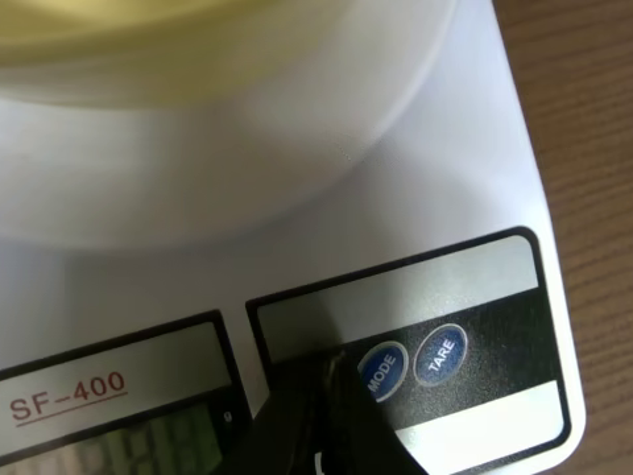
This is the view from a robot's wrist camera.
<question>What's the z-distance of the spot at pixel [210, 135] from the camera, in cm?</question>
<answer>8.9 cm.</answer>
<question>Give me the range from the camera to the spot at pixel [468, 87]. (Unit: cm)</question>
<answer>9.7 cm.</answer>
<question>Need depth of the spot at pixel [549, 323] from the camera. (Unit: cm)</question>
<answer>10.0 cm.</answer>
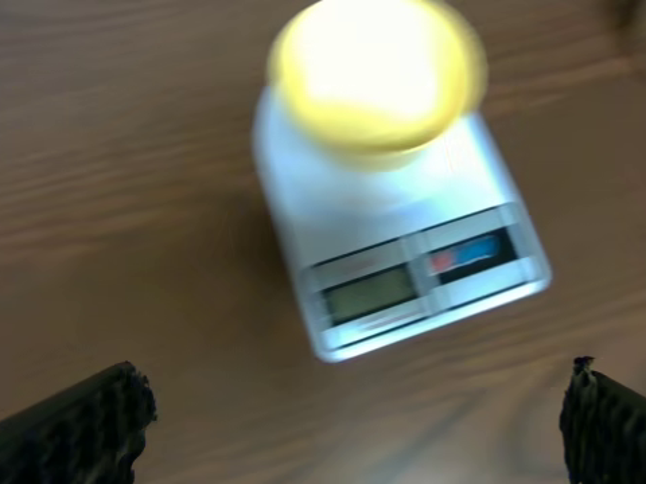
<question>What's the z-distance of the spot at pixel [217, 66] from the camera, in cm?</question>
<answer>36.4 cm.</answer>
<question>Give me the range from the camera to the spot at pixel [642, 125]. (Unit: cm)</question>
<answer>32.3 cm.</answer>
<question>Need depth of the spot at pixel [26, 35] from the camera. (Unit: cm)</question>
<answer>38.5 cm.</answer>
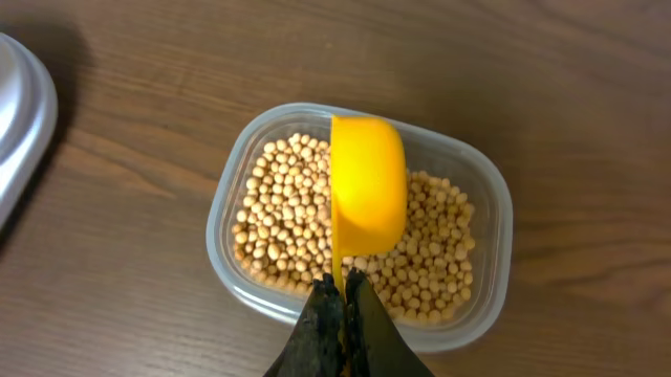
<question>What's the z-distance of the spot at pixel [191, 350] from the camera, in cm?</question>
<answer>22.2 cm.</answer>
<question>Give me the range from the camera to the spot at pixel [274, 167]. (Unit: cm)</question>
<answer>20.9 cm.</answer>
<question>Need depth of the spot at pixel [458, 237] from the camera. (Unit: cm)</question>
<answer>20.4 cm.</answer>
